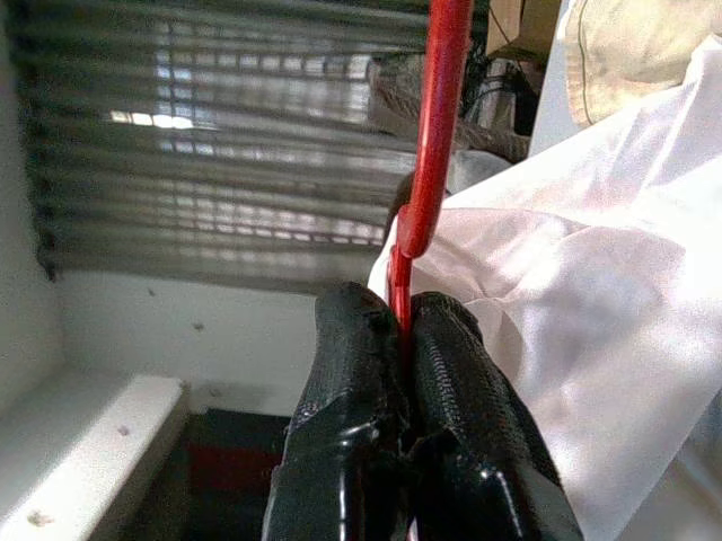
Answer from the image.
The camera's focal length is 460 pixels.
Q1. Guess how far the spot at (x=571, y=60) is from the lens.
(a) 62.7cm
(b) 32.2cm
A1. b

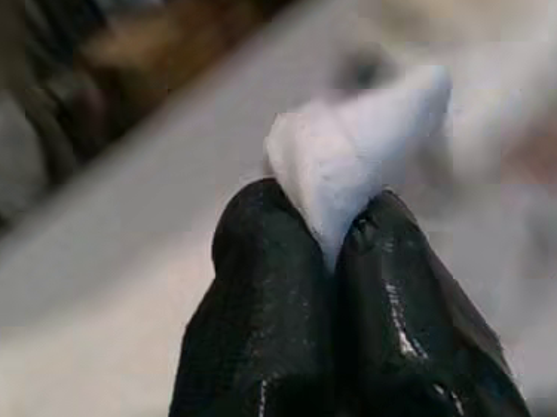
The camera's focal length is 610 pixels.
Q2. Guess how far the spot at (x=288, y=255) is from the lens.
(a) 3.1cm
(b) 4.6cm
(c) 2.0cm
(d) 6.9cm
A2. d

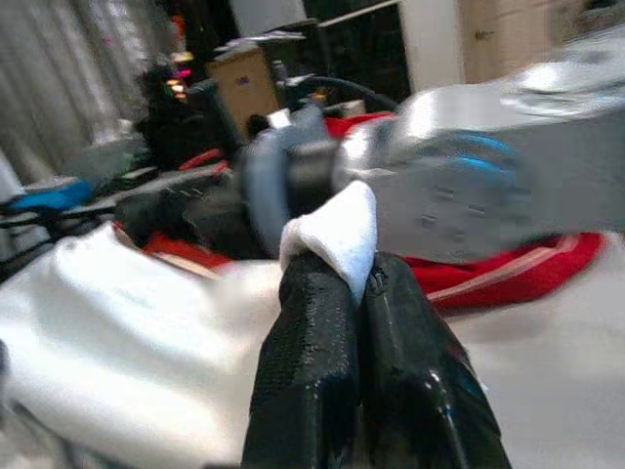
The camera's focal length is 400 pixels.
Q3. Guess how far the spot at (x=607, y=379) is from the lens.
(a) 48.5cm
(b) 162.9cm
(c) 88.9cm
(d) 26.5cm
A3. d

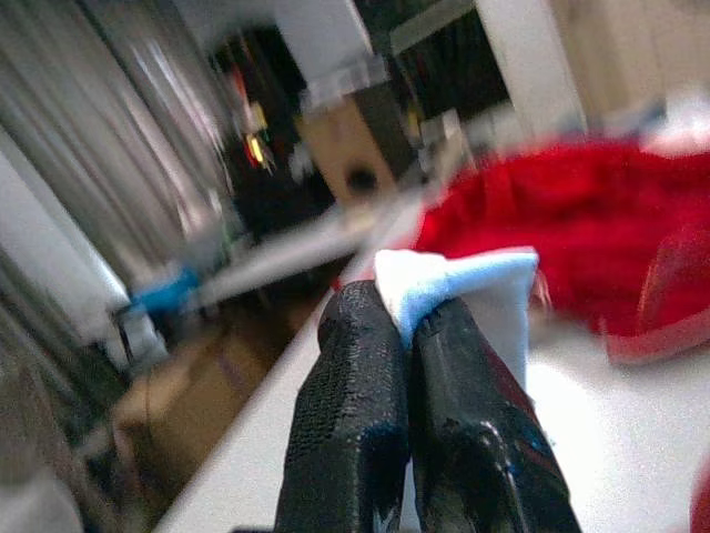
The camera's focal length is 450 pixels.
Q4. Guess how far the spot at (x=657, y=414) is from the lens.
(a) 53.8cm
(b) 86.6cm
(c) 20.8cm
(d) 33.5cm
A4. d

